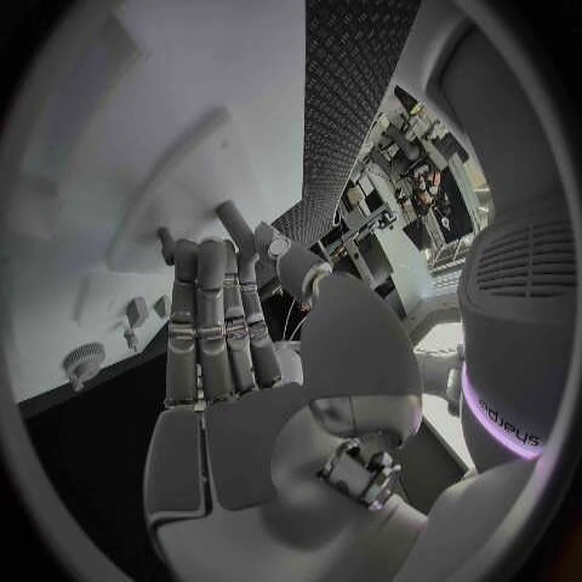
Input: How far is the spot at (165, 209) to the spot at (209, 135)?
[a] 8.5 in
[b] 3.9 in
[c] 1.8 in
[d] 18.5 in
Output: [c]
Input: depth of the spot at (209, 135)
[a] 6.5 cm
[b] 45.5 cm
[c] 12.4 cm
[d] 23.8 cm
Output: [a]
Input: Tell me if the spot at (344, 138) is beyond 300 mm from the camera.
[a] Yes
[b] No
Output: [b]
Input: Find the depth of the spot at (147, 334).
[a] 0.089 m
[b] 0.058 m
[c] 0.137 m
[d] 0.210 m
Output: [d]
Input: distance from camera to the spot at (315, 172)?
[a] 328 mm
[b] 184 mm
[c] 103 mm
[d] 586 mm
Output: [b]
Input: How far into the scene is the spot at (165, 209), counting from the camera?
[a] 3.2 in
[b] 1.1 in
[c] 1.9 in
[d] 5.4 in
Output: [a]
